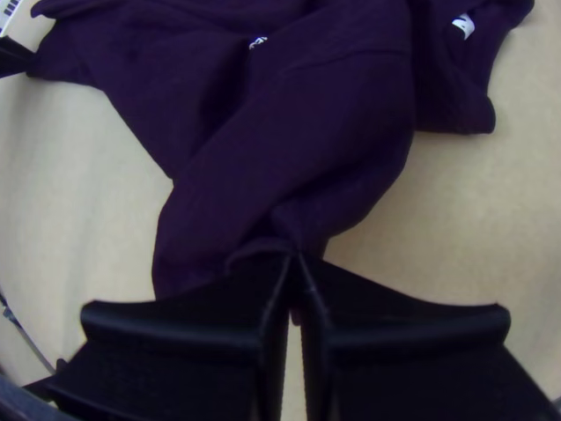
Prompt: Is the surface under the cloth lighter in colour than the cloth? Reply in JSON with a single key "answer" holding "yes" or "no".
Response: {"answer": "yes"}

Prompt: Quick one: the spot at pixel column 509, row 48 nearer the lens than the t-shirt at pixel column 314, row 138? (yes/no)
Response: No

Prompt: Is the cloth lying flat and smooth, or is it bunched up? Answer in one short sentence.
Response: The cloth is bunched up.

Prompt: Camera-to-spot at pixel column 382, row 383 range? Give it in m.
Response: 0.036

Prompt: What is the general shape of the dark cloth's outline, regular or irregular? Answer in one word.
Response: Irregular

Prompt: Guess how far the spot at pixel column 487, row 0 is from the lens. Give it in m.
Response: 0.157

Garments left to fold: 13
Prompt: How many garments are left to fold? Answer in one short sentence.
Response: There are 13 garments left to fold.

